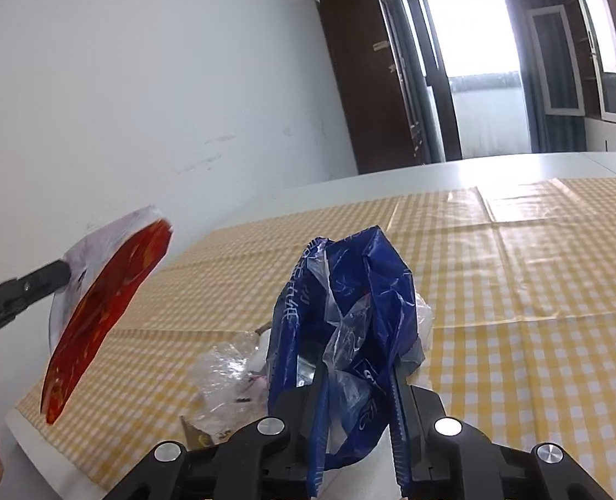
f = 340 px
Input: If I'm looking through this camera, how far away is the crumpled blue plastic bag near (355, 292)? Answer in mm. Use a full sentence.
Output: Measured from the camera, the crumpled blue plastic bag near (355, 292) is 129 millimetres away.
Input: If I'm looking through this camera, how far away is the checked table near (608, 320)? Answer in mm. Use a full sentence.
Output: Measured from the camera, the checked table near (608, 320) is 228 millimetres away.
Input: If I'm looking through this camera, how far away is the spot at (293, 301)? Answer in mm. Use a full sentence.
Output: Measured from the camera, the spot at (293, 301) is 135 millimetres away.
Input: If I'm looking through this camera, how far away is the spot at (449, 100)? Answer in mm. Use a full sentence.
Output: Measured from the camera, the spot at (449, 100) is 2979 millimetres away.
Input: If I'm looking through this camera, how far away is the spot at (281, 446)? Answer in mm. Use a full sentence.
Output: Measured from the camera, the spot at (281, 446) is 70 millimetres away.
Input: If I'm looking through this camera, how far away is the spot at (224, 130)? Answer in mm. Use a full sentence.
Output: Measured from the camera, the spot at (224, 130) is 1212 millimetres away.
